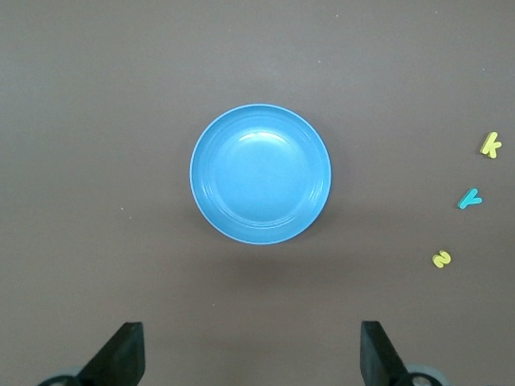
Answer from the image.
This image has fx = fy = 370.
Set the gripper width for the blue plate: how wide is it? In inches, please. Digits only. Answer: 7.8
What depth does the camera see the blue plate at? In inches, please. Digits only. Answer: 21.1
